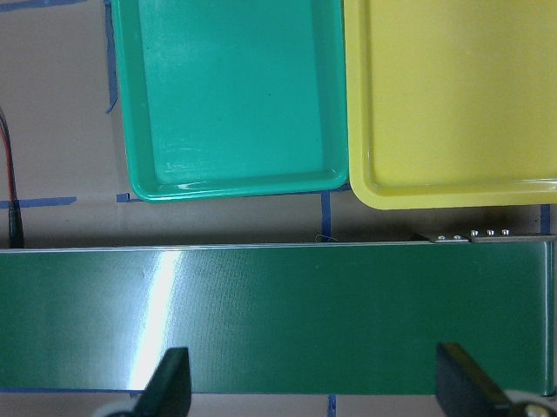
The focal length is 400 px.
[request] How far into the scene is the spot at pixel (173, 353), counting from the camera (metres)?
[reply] Roughly 0.139 m from the viewpoint.
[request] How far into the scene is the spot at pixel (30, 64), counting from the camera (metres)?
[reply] Roughly 0.485 m from the viewpoint.
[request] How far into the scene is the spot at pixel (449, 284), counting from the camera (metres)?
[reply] Roughly 0.384 m from the viewpoint.
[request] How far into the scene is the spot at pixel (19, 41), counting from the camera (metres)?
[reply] Roughly 0.484 m from the viewpoint.
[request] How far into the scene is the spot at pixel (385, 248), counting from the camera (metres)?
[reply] Roughly 0.387 m from the viewpoint.
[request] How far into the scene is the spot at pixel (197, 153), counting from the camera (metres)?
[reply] Roughly 0.468 m from the viewpoint.
